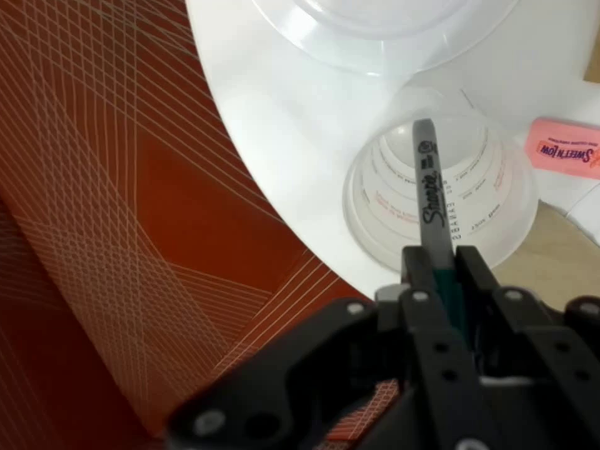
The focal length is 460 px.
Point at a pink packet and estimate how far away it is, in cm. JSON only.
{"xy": [572, 149], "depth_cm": 31.1}
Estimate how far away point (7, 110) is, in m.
0.636
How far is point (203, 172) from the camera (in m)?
0.653
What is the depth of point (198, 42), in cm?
30.1
